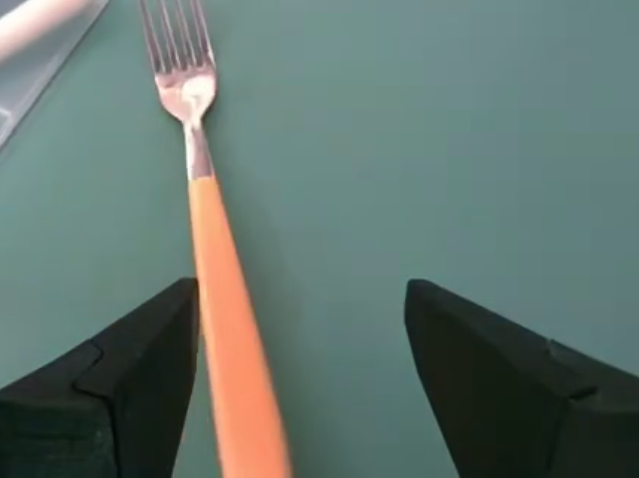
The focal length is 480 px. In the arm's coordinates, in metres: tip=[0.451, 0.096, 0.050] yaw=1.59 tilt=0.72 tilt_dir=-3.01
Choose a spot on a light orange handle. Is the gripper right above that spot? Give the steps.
Light orange handle: pixel (224, 300)
Going straight down, the gripper lands at: (307, 328)
Offset right in the picture ≈ -0.026 m
Offset up in the picture ≈ 0.007 m
Picture right, in the arm's axes = (cos(yaw), sin(yaw)) = (cos(1.59), sin(1.59)) = (-0.019, 1.000)
Picture up, in the arm's axes = (-sin(yaw), cos(yaw)) = (-1.000, -0.019)
Move = offset right × picture right + offset up × picture up = -0.026 × (-0.019, 1.000) + 0.007 × (-1.000, -0.019) = (-0.007, -0.026) m
New position = tip + move = (0.451, 0.096) + (-0.007, -0.026) = (0.444, 0.070) m
Distance to move = √((-0.007)² + (-0.026)²) = 0.027 m
Lined up (within 0.02 m)? 0.027 ≥ 0.02, so no
